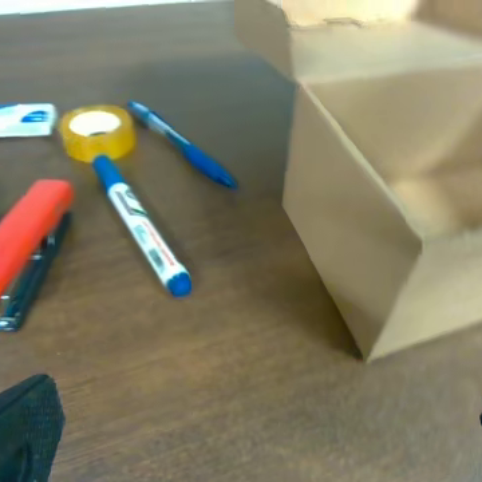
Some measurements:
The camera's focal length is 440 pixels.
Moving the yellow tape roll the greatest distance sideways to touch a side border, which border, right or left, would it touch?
right
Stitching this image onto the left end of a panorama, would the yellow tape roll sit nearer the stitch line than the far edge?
no
